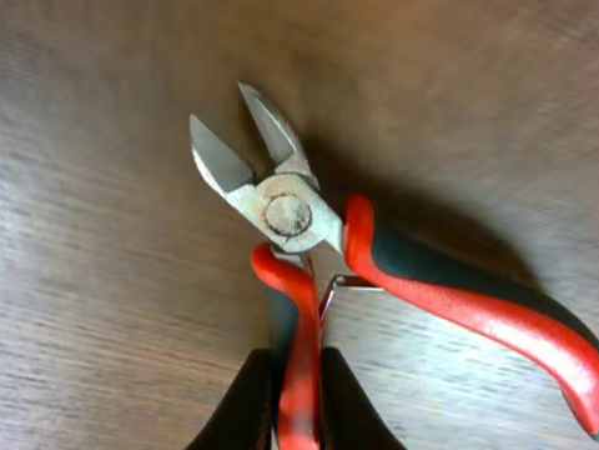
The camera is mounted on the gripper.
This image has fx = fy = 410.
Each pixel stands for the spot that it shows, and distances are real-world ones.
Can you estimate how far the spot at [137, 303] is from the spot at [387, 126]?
68 mm
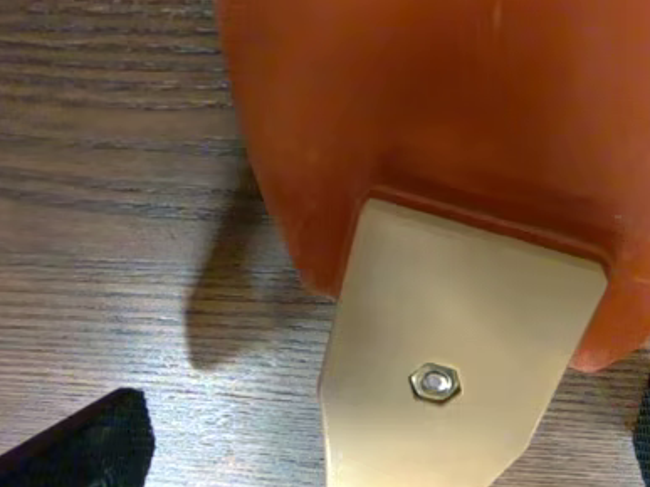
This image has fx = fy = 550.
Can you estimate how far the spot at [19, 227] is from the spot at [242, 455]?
63 mm
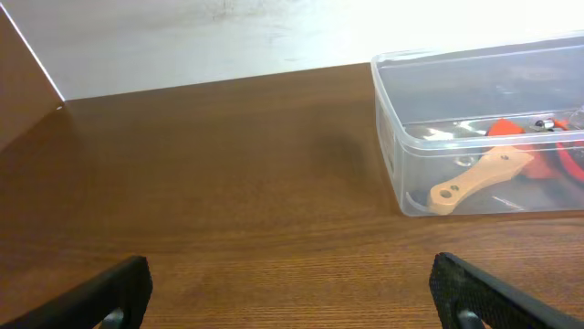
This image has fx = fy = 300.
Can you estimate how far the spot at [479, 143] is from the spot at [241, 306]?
224 mm
